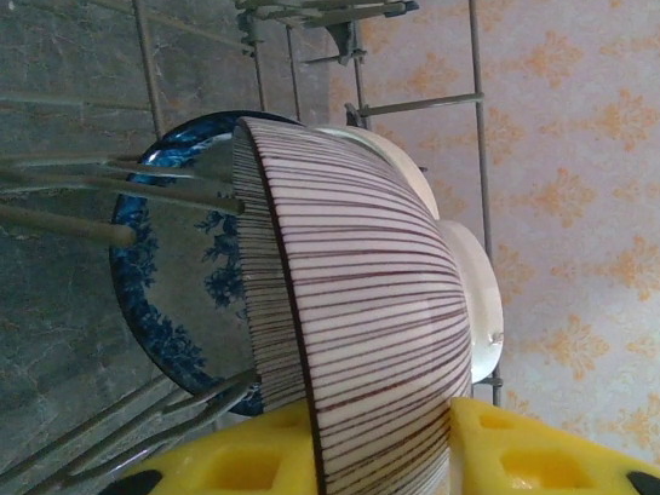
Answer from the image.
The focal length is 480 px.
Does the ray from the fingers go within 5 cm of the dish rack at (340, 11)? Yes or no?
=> no
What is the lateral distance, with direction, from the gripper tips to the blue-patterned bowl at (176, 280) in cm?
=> 9.4 to the left
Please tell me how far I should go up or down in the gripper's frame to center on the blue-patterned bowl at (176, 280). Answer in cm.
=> 3.1 down
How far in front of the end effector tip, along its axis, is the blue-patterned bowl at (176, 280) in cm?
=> 10.8
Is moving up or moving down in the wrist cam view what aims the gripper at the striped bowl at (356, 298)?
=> up
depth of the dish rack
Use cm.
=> 30.3
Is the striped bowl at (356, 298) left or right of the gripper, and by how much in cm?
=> 0.6 to the left
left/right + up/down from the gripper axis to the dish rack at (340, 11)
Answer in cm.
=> 3.4 to the left and 7.4 up
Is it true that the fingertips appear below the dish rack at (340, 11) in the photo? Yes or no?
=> yes
